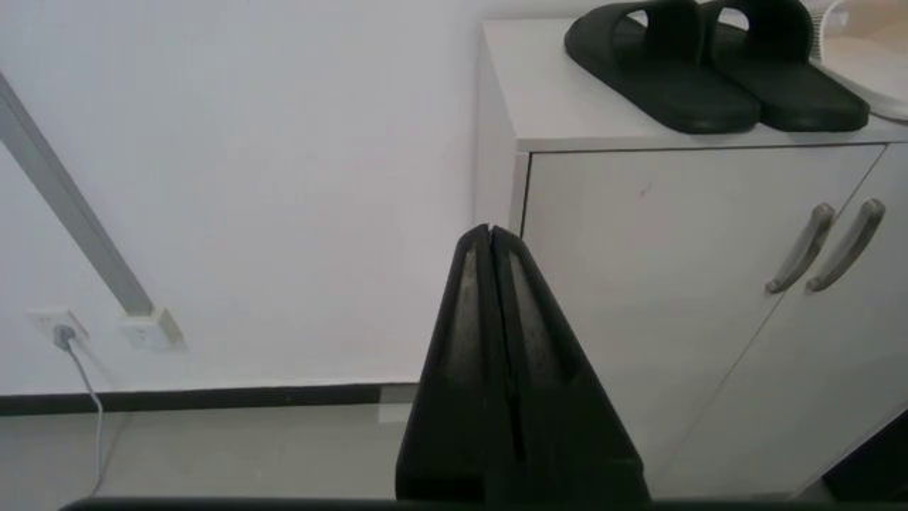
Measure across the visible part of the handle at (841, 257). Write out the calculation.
Actual size ≈ 8.9 cm
Edges: (817, 292), (881, 203)
Apparent size = √((881 − 817)² + (292 − 203)²) = 110 px
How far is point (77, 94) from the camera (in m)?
0.538
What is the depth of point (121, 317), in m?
0.760
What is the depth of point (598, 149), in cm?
29.1
